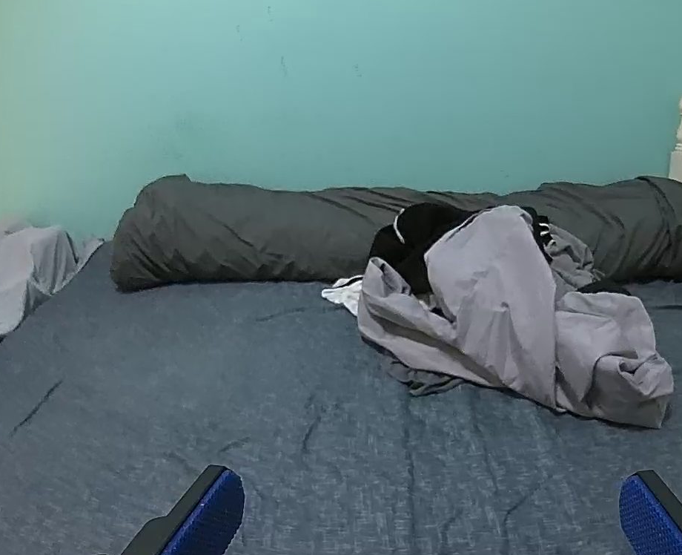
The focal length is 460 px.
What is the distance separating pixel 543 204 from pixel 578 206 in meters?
0.09

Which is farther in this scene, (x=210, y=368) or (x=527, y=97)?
(x=527, y=97)

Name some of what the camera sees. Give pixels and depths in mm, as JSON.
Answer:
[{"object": "blue bedsheet", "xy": [356, 533], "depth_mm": 436}, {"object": "rolled dark grey duvet", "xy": [282, 237], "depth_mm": 1046}]

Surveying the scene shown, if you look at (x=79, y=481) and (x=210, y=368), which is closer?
(x=79, y=481)

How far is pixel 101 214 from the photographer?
1349 millimetres

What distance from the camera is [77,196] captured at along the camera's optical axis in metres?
1.33

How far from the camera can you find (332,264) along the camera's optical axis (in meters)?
1.03

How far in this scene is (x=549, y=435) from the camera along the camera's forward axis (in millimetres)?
558

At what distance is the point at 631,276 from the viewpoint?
3.129 ft

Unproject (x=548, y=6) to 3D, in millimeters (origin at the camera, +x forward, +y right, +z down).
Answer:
(1045, 534, -797)

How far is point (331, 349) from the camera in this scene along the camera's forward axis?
0.80 metres

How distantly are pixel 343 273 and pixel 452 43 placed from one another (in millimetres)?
702

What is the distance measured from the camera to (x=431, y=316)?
0.72m

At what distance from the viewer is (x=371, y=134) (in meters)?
1.23

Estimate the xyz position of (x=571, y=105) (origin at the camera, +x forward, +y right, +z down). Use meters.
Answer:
(1.133, 0.630, -0.516)

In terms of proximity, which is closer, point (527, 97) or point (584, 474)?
point (584, 474)

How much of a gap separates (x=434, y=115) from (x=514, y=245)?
0.63 m

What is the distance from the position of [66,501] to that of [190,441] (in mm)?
203
